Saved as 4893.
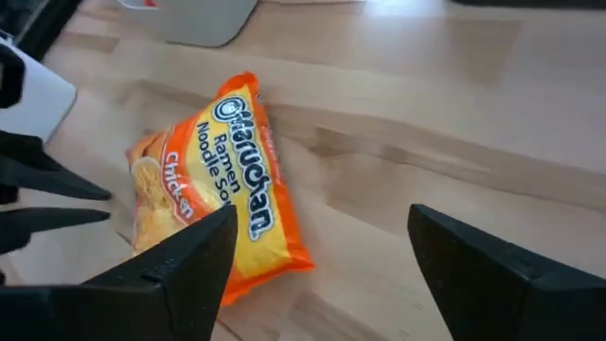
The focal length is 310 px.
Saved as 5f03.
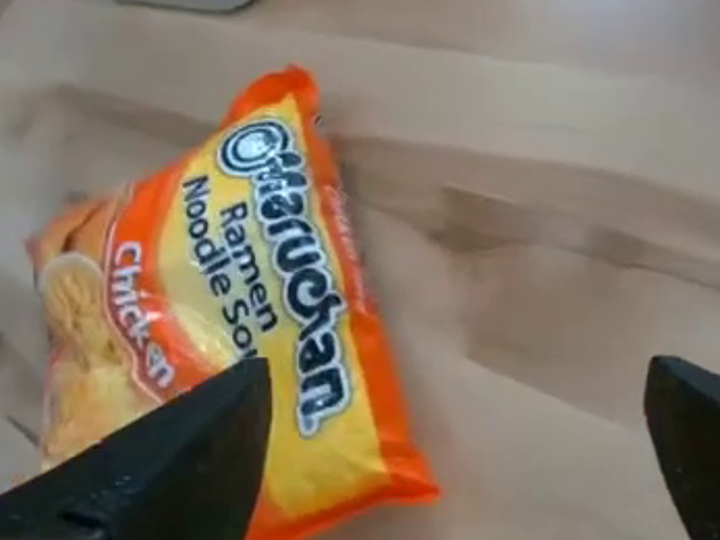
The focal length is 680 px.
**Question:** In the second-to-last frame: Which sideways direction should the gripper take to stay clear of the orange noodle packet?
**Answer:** right

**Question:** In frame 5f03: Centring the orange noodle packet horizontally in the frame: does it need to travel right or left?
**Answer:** right

